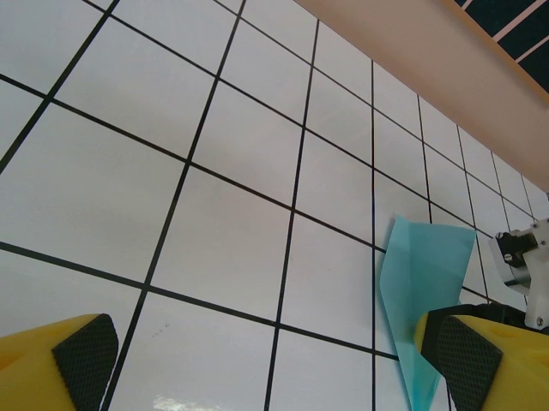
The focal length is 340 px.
Determine how far the end effector tips are from the blue paper seen at [427, 256]. Roughly is fine.
30 cm
